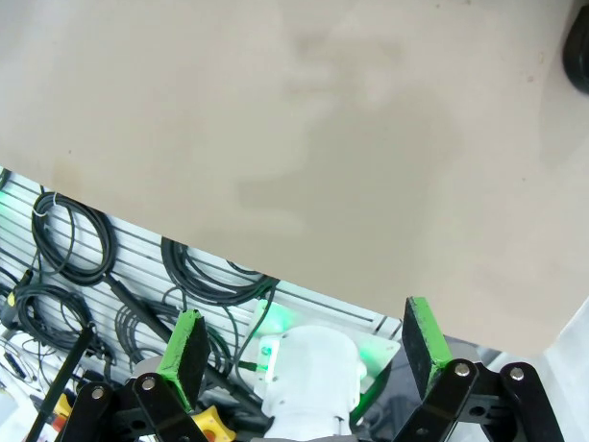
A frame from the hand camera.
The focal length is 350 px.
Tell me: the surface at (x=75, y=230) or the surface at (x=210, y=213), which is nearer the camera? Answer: surface at (x=210, y=213)
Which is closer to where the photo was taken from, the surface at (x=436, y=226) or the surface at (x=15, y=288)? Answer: surface at (x=436, y=226)
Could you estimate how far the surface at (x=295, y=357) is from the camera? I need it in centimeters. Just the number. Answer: 47.8
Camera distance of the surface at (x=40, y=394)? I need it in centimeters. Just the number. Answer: 67.2
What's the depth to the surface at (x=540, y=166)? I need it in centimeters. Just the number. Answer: 25.3
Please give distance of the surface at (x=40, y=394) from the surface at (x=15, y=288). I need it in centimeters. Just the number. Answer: 36.8
